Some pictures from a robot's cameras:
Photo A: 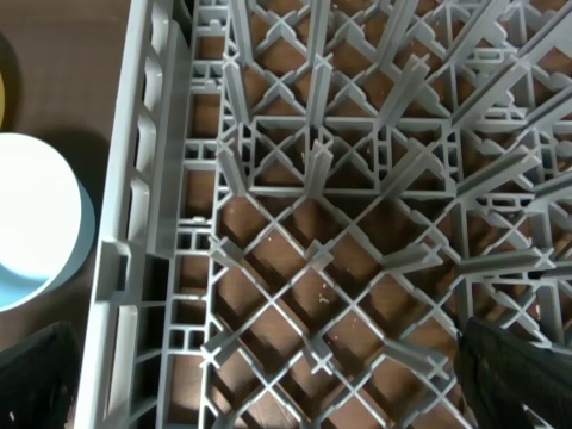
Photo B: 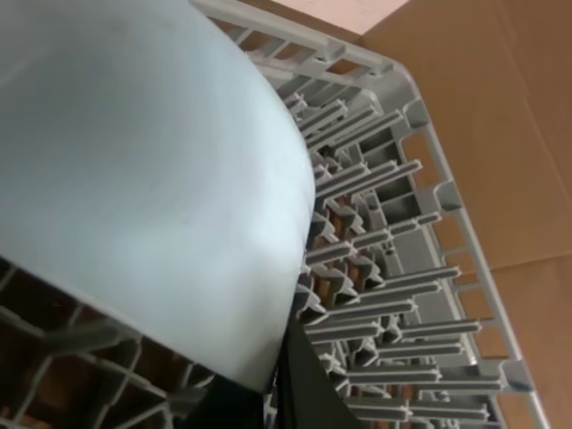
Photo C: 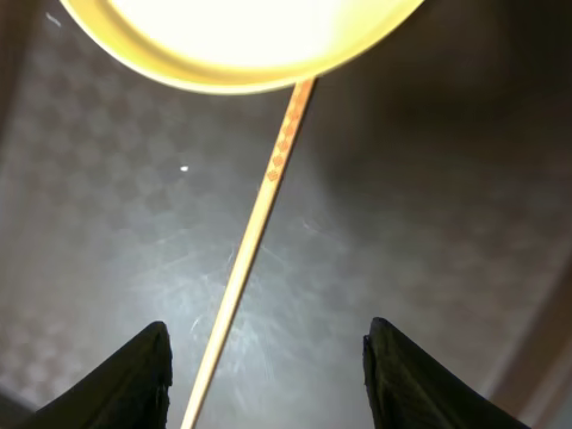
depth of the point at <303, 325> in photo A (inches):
10.7
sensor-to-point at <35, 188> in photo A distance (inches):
11.1
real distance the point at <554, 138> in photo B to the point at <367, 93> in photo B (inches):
9.8
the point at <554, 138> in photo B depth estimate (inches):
19.4
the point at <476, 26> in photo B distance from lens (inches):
20.8
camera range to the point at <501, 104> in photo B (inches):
20.6
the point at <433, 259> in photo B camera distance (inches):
16.8
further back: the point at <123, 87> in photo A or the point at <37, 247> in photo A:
point at <37, 247> in photo A
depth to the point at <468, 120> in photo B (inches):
21.6
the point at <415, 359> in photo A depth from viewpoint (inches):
8.0
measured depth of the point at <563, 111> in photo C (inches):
6.6
